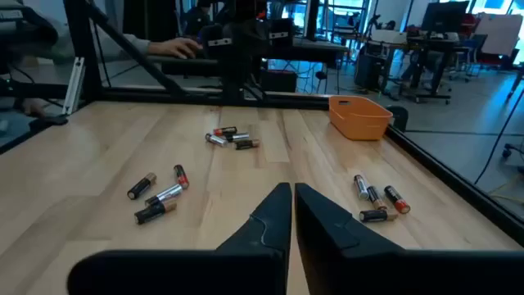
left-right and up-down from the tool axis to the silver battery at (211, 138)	Left: 4.4 inches / down: 4.1 inches.
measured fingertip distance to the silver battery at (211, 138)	16.3 inches.
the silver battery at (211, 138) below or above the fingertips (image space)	Above.
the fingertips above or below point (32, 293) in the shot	Above.
